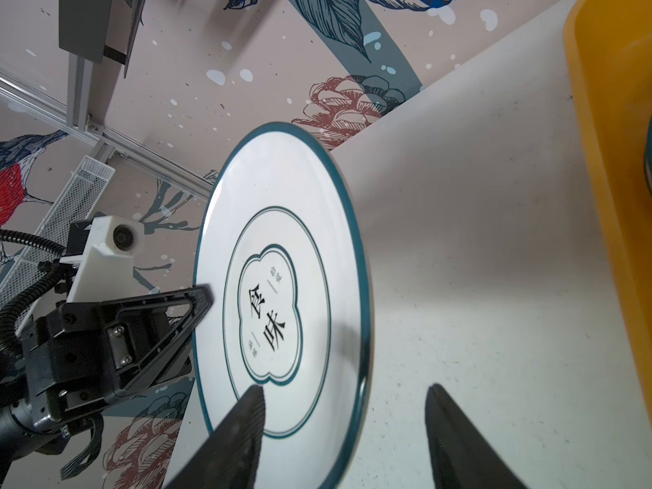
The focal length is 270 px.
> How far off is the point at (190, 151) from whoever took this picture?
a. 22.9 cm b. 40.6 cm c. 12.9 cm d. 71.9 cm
d.
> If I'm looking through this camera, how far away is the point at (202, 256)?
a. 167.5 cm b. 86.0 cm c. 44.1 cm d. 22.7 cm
d.
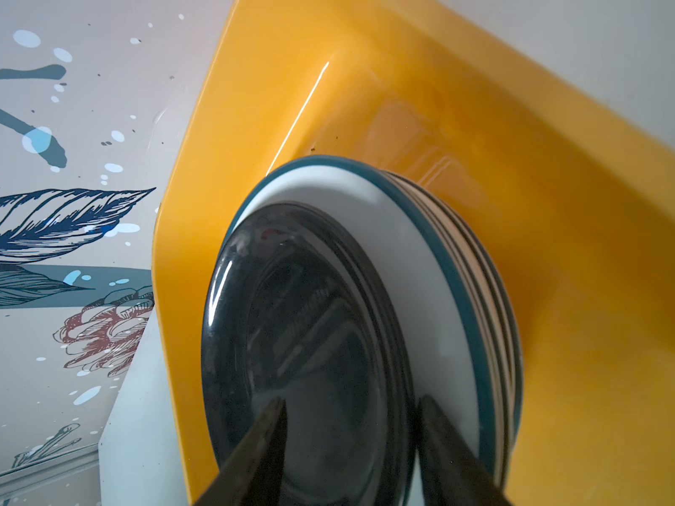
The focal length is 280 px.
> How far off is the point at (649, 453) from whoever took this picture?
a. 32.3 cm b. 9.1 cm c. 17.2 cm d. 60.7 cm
b.
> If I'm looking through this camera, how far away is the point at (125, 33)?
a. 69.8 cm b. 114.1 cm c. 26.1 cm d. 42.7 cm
c.
